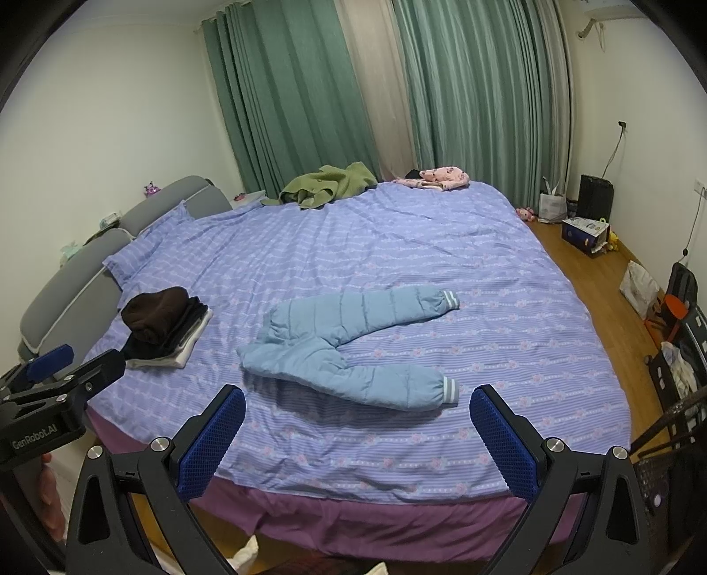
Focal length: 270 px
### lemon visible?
No

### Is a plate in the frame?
No

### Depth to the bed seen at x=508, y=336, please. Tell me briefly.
From where the picture was taken, the bed seen at x=508, y=336 is about 58.4 cm away.

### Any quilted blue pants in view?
Yes

